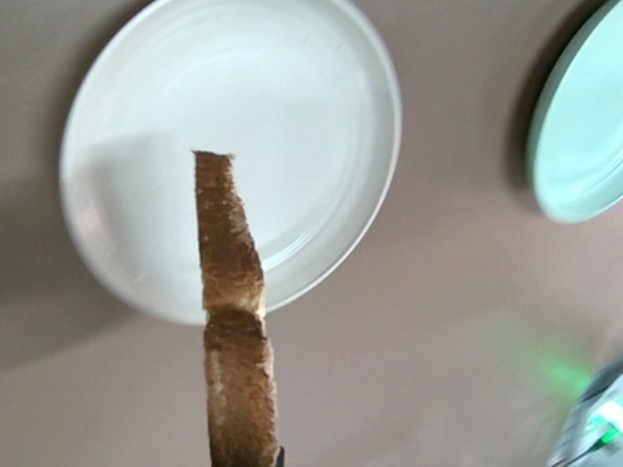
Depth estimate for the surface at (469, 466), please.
The distance between the lens and the surface at (469, 466) is 71.4 centimeters.
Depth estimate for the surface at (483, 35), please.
The distance between the lens and the surface at (483, 35) is 37.3 centimeters.
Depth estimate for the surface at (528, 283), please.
The distance between the lens and the surface at (528, 283) is 55.9 centimeters.
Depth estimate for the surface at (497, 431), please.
The distance between the lens and the surface at (497, 431) is 70.2 centimeters.
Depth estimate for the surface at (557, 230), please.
The distance between the lens and the surface at (557, 230) is 53.8 centimeters.
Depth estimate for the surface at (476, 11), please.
The distance between the lens and the surface at (476, 11) is 36.1 centimeters.
